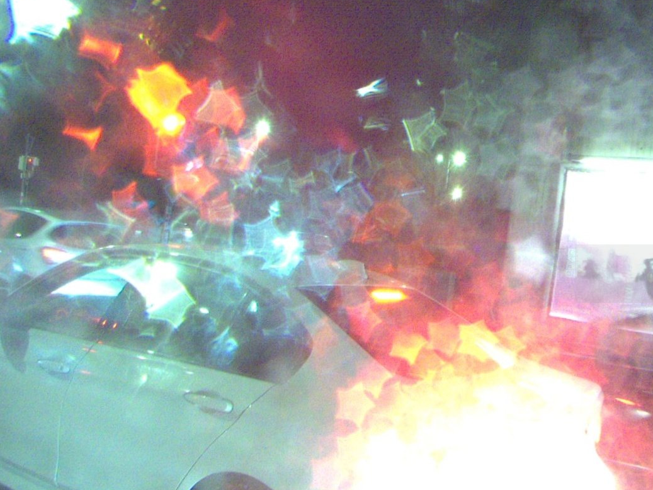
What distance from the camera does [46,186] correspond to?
54263 millimetres

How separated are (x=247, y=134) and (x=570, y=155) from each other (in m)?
67.4

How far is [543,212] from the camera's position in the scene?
1082cm

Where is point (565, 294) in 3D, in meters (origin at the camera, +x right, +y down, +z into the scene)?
(4.15, 0.82, 10.44)

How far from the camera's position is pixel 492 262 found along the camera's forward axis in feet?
46.2

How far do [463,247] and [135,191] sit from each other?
49.2m

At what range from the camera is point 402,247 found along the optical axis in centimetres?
1700

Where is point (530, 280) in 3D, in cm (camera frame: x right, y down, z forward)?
(367, 62, 1088)

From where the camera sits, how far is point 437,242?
16.2 metres

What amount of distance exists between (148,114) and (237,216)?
13085 millimetres

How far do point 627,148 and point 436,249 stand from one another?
20.7ft

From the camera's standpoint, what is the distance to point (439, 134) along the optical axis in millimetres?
37006

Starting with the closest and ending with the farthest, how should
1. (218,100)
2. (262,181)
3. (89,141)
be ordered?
1. (89,141)
2. (218,100)
3. (262,181)

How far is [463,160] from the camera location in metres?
35.3

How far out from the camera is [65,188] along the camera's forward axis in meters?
50.7

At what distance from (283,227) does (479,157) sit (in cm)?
3873

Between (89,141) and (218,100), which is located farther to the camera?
(218,100)

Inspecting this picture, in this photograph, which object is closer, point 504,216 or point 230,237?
point 504,216

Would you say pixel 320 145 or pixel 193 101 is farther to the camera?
pixel 193 101

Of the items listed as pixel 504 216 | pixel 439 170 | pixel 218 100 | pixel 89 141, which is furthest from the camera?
pixel 218 100

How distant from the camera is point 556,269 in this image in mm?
10503

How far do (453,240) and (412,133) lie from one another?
71.1 ft

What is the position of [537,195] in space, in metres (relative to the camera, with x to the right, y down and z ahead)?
(3.79, -0.86, 10.90)
